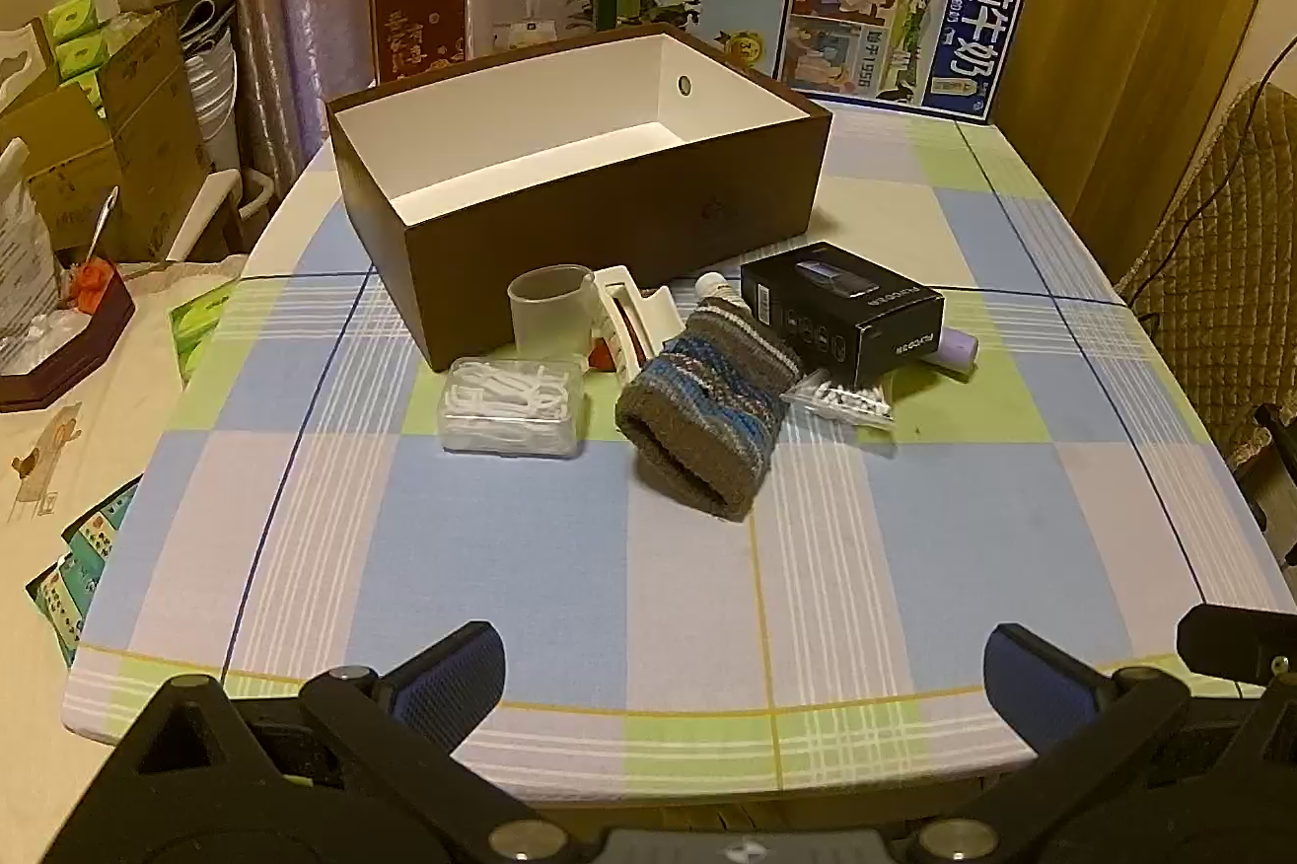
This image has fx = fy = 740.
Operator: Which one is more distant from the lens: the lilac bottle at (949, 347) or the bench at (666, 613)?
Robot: the lilac bottle
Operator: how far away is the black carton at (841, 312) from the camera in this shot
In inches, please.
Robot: 17.7 in
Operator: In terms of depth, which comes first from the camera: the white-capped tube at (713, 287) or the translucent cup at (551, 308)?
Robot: the translucent cup
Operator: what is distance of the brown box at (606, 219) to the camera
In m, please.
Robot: 0.471 m
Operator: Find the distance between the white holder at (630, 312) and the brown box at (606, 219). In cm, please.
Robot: 6.6 cm
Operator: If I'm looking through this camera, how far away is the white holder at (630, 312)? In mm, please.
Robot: 478 mm
